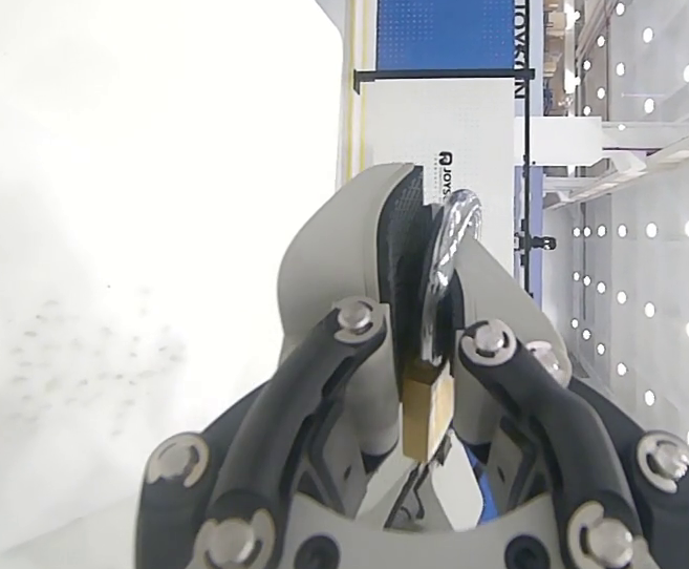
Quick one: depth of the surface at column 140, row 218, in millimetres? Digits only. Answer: 336
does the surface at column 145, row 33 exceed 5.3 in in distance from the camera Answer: yes
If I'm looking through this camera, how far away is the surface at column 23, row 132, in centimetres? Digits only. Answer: 24.9
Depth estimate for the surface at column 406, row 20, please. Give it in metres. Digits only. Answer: 3.030
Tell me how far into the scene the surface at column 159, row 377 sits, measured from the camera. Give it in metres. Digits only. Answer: 0.379
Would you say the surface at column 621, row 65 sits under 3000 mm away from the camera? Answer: no
